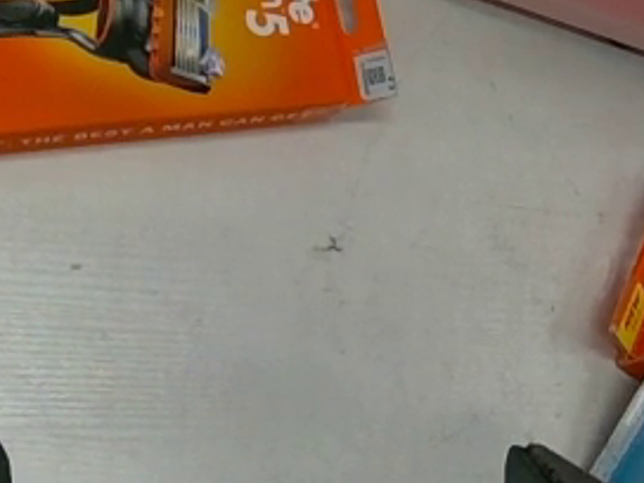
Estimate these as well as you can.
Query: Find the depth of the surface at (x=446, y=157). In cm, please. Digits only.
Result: 42.5
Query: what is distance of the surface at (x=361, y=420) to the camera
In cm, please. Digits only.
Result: 38.1
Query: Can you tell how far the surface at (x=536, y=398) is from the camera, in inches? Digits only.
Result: 16.2
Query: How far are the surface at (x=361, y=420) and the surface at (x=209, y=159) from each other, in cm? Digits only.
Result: 12.4
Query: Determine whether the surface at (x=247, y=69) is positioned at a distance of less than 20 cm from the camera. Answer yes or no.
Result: No
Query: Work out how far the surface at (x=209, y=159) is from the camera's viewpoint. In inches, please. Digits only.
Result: 15.2
